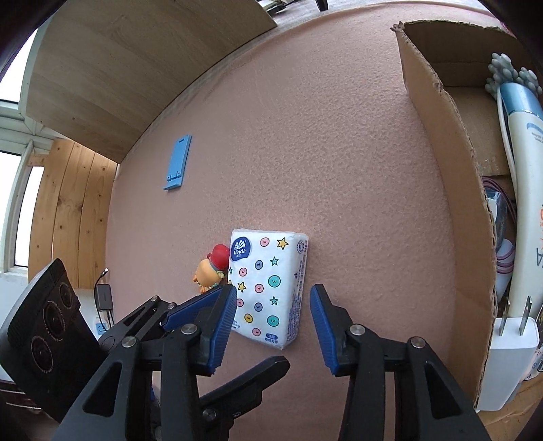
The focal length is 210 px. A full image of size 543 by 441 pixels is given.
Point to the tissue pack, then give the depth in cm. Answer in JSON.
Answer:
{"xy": [267, 288], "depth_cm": 12.9}

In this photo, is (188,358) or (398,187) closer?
(188,358)

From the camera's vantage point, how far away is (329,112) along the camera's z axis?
5.75 inches

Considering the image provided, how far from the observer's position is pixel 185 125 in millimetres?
271

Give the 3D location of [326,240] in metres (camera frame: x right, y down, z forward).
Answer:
(0.037, 0.004, 0.139)

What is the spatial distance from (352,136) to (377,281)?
10.3 centimetres

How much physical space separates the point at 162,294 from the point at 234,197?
17.0 centimetres

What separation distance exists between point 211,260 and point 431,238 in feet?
0.557

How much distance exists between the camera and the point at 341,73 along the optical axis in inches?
5.57

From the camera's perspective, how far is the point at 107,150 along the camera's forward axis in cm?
41.3

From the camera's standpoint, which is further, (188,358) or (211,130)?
(211,130)

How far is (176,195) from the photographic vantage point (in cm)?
24.8

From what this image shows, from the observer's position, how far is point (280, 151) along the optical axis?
16.8 centimetres

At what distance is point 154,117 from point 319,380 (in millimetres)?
531

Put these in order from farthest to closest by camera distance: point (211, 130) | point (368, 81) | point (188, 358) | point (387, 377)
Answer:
point (211, 130) → point (368, 81) → point (387, 377) → point (188, 358)

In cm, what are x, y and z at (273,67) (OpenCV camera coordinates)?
(0.1, -19.7, 18.7)

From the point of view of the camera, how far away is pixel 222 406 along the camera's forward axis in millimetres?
73

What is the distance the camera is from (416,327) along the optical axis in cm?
9.8
